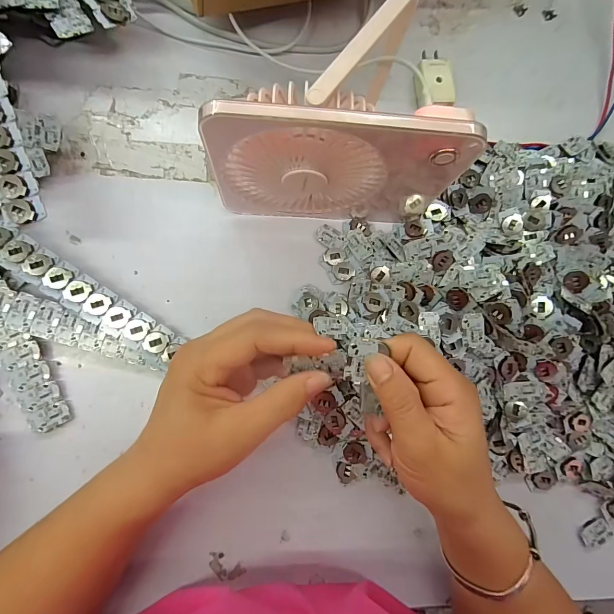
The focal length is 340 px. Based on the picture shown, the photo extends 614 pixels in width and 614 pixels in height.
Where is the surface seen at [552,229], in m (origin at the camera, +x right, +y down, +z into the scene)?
(0.228, -0.072, 0.317)

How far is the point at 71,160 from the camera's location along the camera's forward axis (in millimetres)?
308

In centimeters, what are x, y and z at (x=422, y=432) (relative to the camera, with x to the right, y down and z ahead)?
(6.4, 7.0, 18.9)

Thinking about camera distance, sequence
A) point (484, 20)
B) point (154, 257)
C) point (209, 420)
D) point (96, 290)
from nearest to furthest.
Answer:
1. point (209, 420)
2. point (96, 290)
3. point (154, 257)
4. point (484, 20)

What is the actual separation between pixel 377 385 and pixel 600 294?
24.6 centimetres

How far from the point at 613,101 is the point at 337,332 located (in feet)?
1.289

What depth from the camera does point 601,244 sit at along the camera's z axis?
1.040 feet

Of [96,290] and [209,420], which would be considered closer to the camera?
[209,420]

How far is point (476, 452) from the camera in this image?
19.8 cm

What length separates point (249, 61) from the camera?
1.119 ft

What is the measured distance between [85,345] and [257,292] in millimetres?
146

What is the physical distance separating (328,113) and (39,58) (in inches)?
12.34

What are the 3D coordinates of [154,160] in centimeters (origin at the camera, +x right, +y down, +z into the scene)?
(-14.2, -13.6, 31.6)

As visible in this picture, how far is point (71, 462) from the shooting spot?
0.911 ft

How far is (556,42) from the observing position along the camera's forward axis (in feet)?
1.248

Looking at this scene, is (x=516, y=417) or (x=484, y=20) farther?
(x=484, y=20)

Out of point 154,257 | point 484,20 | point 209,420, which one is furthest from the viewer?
point 484,20

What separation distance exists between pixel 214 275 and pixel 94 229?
0.114 m

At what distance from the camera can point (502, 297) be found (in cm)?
29.5

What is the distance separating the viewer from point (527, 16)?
1.253 ft

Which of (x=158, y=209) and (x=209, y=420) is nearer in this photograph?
(x=209, y=420)

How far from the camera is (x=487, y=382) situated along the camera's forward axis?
30.1 cm

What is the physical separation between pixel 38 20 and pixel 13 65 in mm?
47
